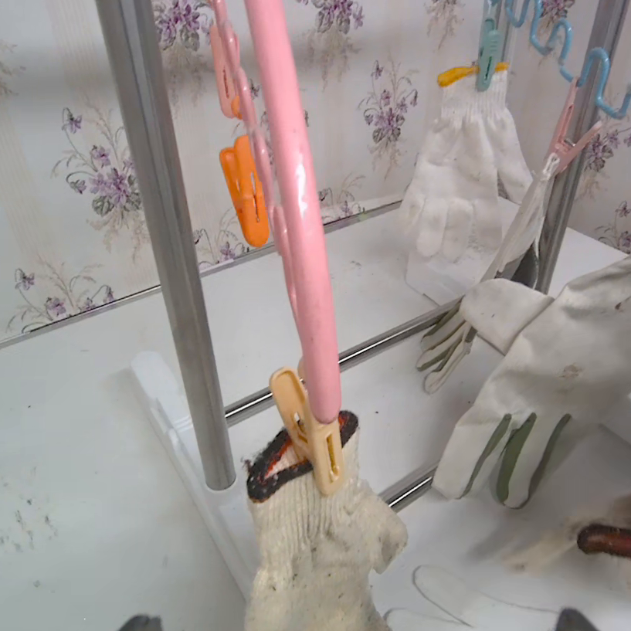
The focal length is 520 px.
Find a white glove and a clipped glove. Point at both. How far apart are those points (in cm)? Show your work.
White glove: pixel (472, 147), depth ≈ 57.0 cm
Clipped glove: pixel (585, 344), depth ≈ 37.9 cm
Difference across the image ≈ 20.5 cm
Depth difference = 57.0 - 37.9 = 19.1 cm
Straight-line distance = sqrt(difference across the image^2 + depth difference^2) = sqrt(20.5^2 + 19.1^2) = 28.0 cm
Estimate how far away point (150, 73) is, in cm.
22.8
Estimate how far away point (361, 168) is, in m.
0.883
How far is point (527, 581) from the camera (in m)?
0.398
